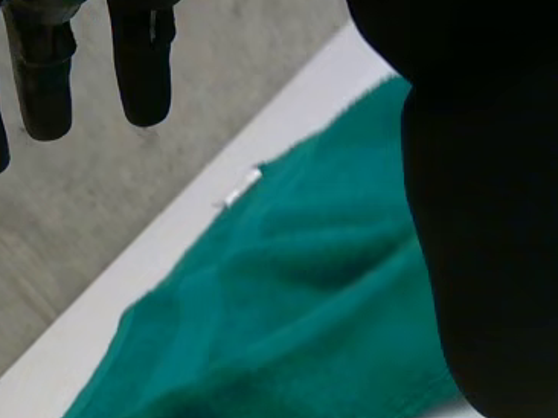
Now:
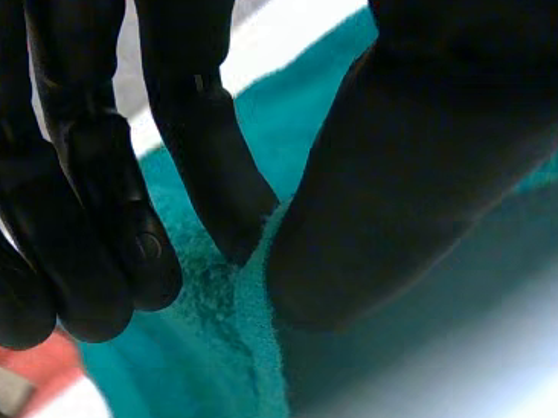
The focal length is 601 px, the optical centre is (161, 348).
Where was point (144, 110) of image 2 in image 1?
[126, 251]
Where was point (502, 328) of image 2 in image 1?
out of view
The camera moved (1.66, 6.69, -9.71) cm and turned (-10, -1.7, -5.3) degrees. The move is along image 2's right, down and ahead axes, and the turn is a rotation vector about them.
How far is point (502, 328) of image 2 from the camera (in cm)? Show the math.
Match in image 1: out of view, so can't triangulate
Depth: about 19.2 cm
